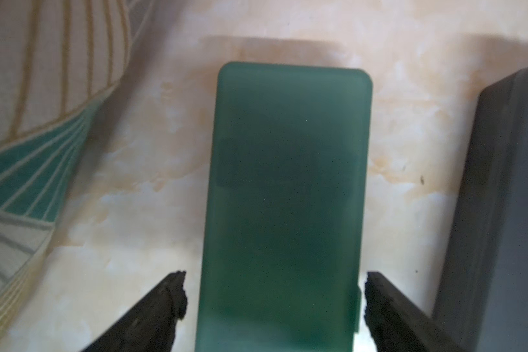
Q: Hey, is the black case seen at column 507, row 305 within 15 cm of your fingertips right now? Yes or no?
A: yes
